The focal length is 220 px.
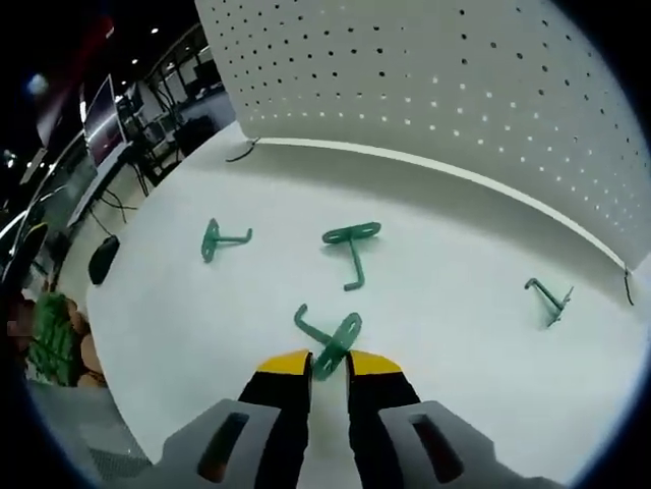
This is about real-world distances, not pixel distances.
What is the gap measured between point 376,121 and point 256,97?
0.577 feet

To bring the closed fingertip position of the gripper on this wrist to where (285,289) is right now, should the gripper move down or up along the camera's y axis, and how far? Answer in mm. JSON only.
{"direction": "up", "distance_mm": 28}

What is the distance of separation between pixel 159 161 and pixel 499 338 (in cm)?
439.2

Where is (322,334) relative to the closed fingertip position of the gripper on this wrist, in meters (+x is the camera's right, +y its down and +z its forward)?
(-0.015, -0.002, 0.004)

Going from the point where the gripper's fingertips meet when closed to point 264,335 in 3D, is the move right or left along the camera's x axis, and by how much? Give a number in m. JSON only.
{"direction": "left", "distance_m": 0.056}

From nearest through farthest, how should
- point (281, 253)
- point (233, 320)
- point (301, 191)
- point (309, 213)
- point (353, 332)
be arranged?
1. point (353, 332)
2. point (233, 320)
3. point (281, 253)
4. point (309, 213)
5. point (301, 191)

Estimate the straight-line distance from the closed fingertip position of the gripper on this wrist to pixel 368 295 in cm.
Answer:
3.4

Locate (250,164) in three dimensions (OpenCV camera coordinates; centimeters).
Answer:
(-11.2, -12.5, 27.5)

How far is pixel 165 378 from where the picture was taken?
0.121 metres

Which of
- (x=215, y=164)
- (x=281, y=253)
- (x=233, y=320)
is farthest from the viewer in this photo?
(x=215, y=164)

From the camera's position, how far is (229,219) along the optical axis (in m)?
0.214

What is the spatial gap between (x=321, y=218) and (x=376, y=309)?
94 mm

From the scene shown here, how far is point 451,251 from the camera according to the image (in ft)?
0.491

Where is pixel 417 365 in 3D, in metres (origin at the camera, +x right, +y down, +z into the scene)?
(0.054, 0.069, 0.110)

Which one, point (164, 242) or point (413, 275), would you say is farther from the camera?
point (164, 242)

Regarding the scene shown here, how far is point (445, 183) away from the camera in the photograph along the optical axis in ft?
0.627

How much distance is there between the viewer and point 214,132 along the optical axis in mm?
1869

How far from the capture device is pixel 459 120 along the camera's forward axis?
149mm

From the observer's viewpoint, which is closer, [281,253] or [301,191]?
[281,253]

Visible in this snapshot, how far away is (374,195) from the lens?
0.196 meters

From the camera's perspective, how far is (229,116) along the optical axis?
1679 mm

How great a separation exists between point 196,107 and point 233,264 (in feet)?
8.554

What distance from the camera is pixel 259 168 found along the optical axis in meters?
0.263

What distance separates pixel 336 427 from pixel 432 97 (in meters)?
0.270

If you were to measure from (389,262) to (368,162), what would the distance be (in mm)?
132

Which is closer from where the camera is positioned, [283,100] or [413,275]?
[413,275]

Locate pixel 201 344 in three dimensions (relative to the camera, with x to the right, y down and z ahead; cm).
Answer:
(-10.1, 7.4, 13.8)
